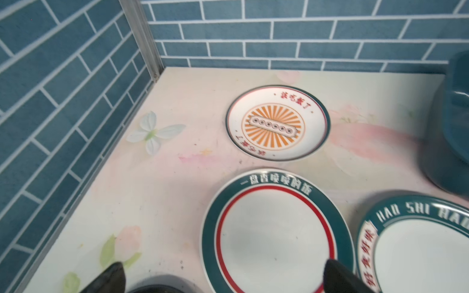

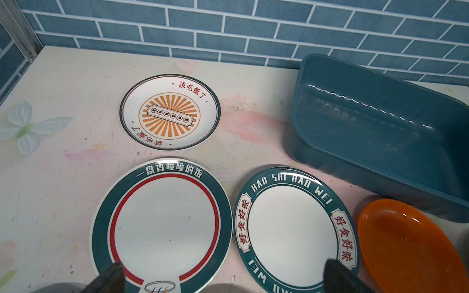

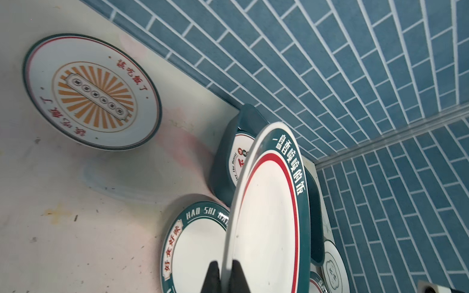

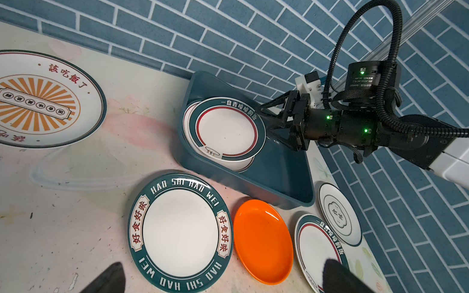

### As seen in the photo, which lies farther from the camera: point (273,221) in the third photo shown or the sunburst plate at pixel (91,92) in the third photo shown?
the sunburst plate at pixel (91,92) in the third photo shown

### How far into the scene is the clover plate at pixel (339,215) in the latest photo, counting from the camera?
approx. 643 mm

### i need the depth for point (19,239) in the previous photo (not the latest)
approx. 186 mm

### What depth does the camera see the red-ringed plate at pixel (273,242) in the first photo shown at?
approx. 264 mm

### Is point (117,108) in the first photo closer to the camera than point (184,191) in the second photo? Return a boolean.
false

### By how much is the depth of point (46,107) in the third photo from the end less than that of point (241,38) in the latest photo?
196 mm

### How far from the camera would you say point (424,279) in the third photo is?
approx. 625 mm

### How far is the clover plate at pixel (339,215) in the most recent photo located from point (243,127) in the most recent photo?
approx. 423 mm

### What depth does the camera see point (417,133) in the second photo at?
approx. 461 mm

